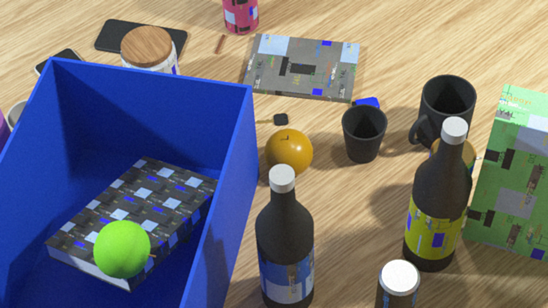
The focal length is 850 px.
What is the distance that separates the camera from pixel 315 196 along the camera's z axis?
133.5 cm

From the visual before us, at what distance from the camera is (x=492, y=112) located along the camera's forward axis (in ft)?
4.658

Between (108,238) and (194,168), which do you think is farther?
(194,168)

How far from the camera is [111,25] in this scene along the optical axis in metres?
1.560

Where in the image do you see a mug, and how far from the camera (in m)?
(443, 101), 1.396 m

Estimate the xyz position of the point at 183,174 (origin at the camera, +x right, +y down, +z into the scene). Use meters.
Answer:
(-0.134, 0.030, 1.267)

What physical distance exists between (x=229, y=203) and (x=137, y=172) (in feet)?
0.646

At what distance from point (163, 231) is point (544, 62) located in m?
0.742

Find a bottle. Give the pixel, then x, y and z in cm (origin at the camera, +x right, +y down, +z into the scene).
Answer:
(438, 201), at (21.2, 6.2, 109.9)

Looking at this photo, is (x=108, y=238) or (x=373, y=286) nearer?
(x=108, y=238)

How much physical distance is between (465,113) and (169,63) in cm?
47.5

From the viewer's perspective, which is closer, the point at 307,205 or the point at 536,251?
the point at 536,251

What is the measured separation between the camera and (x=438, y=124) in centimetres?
132.1

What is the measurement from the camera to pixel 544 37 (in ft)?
4.969

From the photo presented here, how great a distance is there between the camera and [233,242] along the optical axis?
4.030 ft

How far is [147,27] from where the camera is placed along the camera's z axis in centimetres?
139.8

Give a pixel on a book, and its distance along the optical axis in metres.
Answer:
(302, 68), 1.477 metres

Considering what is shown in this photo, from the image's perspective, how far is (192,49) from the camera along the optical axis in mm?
1528

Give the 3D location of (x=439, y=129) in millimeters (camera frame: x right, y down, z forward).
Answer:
(258, -38, 1330)

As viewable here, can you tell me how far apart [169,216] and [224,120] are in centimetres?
16.8
